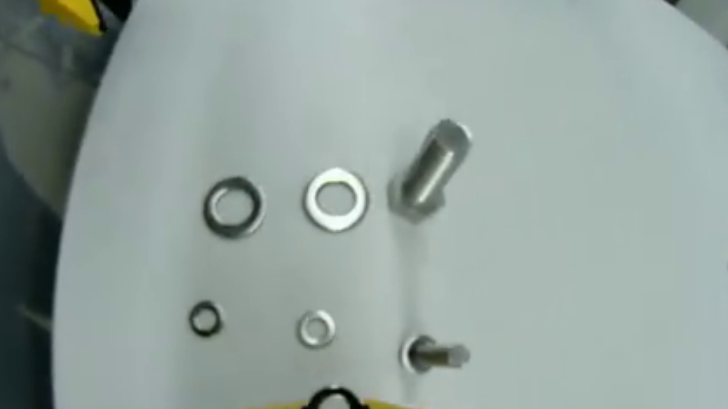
Please work out how wide the small washer at (333, 223) is. (in cm)
3.5 cm
What's the distance from my viewpoint to the small washer at (333, 223), in cm?
19.7 cm
